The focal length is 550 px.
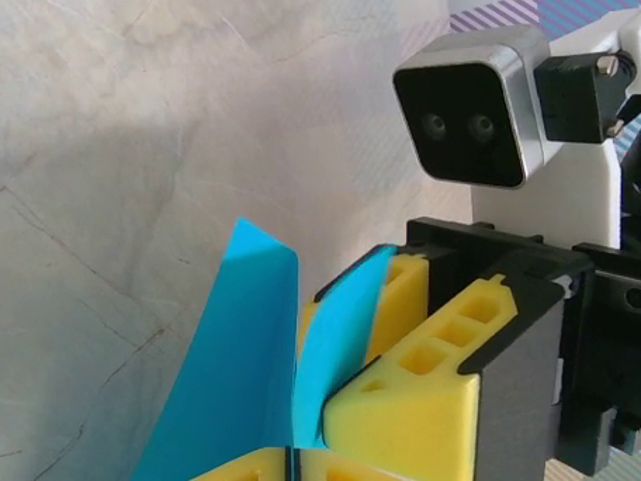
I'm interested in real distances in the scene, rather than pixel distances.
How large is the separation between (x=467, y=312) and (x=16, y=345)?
0.11 m

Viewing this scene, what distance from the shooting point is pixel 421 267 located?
176 mm

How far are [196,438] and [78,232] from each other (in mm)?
59

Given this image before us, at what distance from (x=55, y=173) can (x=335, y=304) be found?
2.91 inches

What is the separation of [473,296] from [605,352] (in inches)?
1.77

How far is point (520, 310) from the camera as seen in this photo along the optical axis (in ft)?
0.48

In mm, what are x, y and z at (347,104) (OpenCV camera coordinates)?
(14, -71, 296)

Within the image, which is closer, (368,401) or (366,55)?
(368,401)

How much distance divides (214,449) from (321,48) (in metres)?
0.21

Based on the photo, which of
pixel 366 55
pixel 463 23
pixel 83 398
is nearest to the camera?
pixel 83 398

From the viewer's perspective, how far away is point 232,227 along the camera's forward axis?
19.0cm

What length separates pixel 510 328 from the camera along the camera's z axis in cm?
14.0

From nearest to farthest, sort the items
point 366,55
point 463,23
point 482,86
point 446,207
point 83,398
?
point 83,398, point 482,86, point 366,55, point 446,207, point 463,23

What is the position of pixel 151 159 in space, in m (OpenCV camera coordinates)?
(-0.048, -0.023, 0.157)

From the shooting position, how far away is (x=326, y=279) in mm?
254

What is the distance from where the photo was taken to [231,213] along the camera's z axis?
0.19 meters

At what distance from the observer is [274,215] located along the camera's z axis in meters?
0.22

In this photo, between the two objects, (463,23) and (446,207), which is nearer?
(446,207)

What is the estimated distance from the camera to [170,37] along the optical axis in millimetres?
170

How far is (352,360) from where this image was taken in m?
0.14

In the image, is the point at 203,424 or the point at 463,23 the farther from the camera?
the point at 463,23

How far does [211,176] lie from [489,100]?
0.09 m

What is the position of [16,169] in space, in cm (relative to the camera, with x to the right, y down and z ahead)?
(-6.7, -1.6, 11.8)
